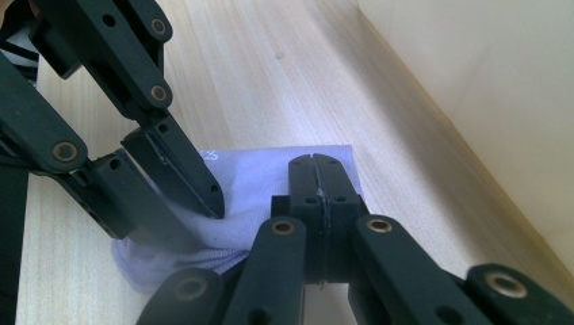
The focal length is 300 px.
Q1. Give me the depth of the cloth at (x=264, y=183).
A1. Somewhere near 3.9 in.

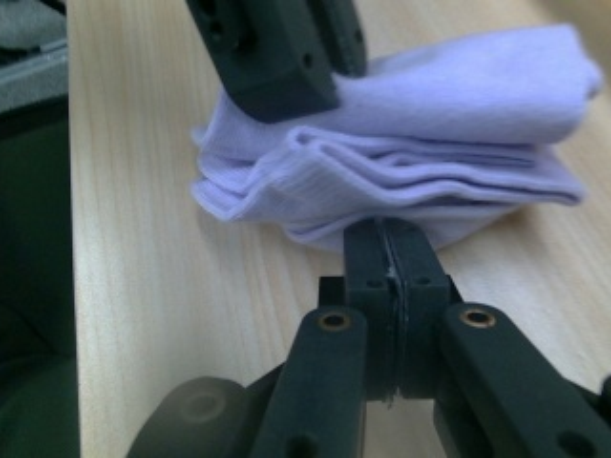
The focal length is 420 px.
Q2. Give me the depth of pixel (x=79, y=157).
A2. Somewhere near 6.1 in.

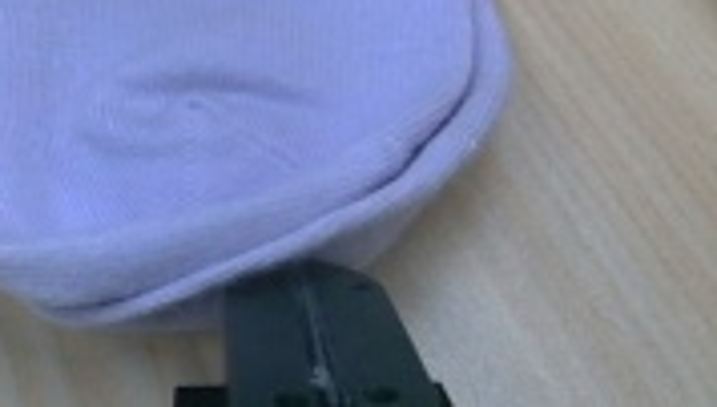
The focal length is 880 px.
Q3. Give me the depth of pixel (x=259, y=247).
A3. Somewhere near 3.6 in.

